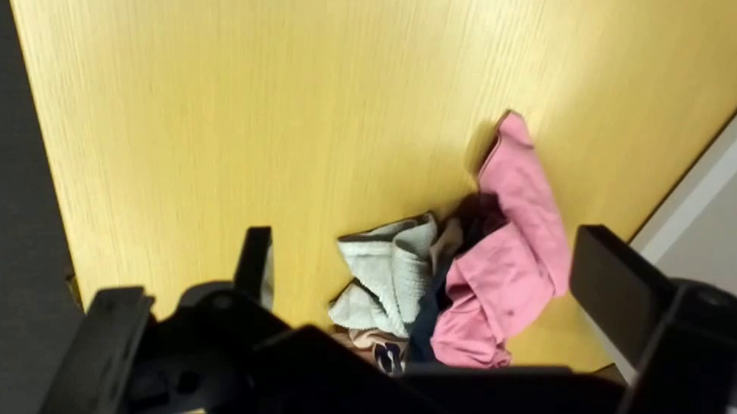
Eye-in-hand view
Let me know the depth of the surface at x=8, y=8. Maybe 111.6 cm.
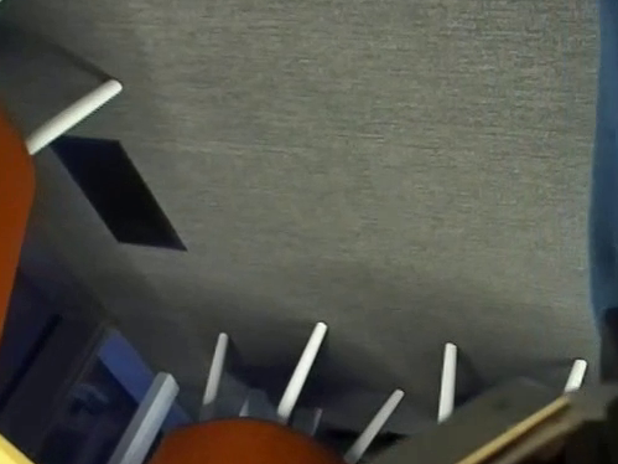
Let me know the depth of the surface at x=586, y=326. Maybe 234.9 cm.
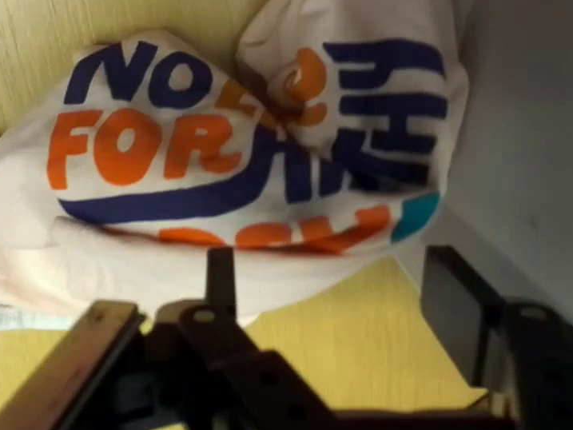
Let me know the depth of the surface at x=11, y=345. Maybe 34.2 cm.
